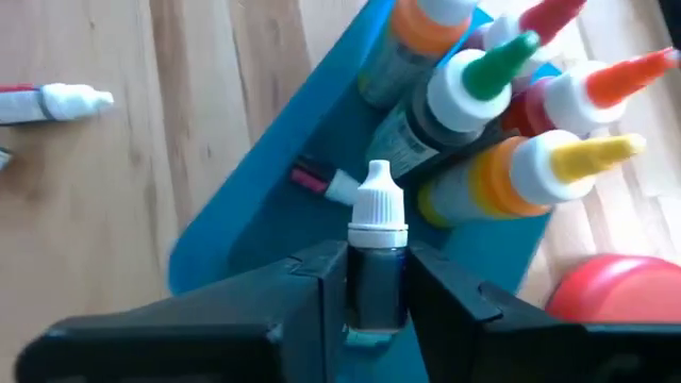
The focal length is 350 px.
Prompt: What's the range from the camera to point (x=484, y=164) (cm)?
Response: Around 15.0 centimeters

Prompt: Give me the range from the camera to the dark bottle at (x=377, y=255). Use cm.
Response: Around 9.4 centimeters

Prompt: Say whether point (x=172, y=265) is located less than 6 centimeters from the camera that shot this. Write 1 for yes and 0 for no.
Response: 0

